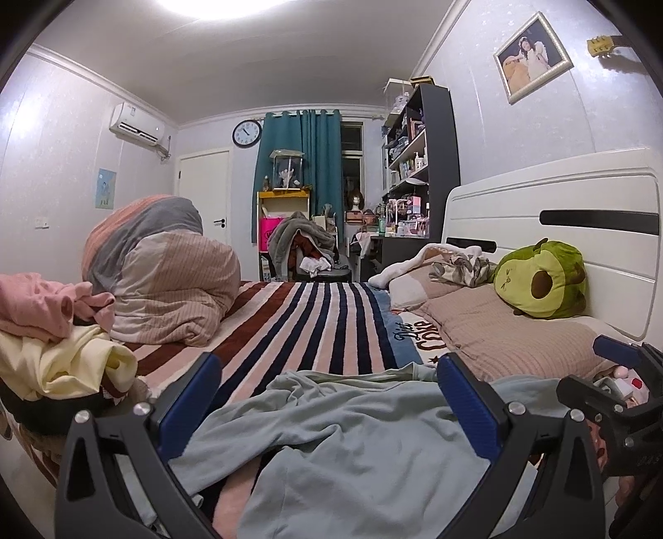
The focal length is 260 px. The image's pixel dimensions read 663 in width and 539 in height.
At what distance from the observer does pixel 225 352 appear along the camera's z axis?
0.608m

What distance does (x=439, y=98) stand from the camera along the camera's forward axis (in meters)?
1.427

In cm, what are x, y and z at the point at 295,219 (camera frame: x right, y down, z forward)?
(-29.5, -53.4, 215.5)

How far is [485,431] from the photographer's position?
0.223 feet

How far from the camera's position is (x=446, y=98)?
4.667ft

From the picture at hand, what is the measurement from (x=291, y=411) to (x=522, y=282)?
0.740 m

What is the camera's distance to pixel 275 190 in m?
2.829

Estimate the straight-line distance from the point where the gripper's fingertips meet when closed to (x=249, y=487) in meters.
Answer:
0.260

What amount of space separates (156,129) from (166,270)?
2.937 meters

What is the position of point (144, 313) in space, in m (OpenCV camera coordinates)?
(-0.555, 0.096, 0.612)

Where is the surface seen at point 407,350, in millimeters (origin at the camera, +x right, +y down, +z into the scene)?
(211, 187, 646)

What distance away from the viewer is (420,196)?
216.0 cm

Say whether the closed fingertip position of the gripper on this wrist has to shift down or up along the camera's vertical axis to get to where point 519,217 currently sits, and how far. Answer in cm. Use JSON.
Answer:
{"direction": "up", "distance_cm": 30.2}

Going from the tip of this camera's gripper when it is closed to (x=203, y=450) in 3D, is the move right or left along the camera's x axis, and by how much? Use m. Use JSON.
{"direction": "left", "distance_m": 0.170}

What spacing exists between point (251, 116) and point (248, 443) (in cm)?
372.9

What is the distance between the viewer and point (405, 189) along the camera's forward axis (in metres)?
2.349

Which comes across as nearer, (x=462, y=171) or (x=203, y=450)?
(x=203, y=450)

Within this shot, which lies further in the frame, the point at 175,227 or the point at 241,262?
the point at 241,262

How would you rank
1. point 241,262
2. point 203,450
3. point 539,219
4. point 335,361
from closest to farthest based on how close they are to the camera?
point 203,450 < point 335,361 < point 539,219 < point 241,262

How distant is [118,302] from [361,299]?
982 millimetres

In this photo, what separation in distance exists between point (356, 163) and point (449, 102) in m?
1.764

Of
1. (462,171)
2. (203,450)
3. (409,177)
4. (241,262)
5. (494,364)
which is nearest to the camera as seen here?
(203,450)

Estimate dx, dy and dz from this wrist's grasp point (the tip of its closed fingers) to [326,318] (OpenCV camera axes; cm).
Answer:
(-1.2, 10.2, 79.3)

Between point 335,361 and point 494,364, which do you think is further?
point 335,361

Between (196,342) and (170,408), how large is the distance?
647mm

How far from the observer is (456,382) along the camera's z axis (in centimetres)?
9.5

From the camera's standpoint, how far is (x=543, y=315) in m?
0.524
